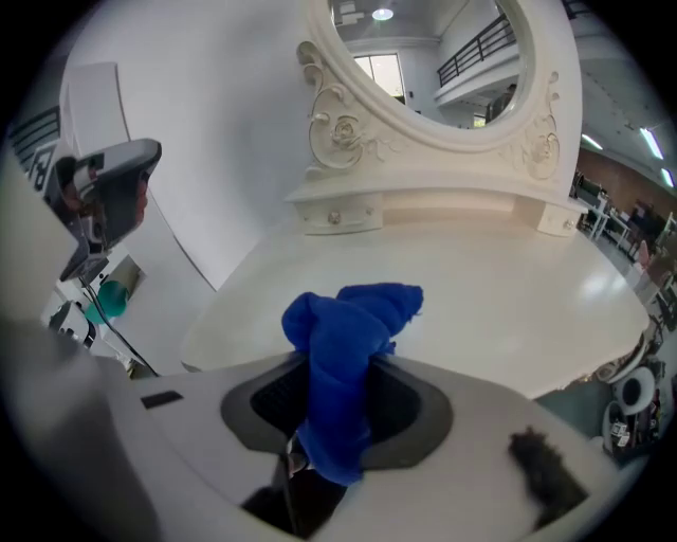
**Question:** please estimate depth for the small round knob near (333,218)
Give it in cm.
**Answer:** Roughly 29 centimeters.

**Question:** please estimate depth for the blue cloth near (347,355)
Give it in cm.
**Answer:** Roughly 8 centimeters.

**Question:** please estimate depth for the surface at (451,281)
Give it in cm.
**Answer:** Roughly 18 centimeters.

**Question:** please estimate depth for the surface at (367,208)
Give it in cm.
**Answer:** Roughly 28 centimeters.

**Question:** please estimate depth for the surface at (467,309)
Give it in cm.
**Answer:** Roughly 15 centimeters.

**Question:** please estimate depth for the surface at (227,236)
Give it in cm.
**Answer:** Roughly 58 centimeters.

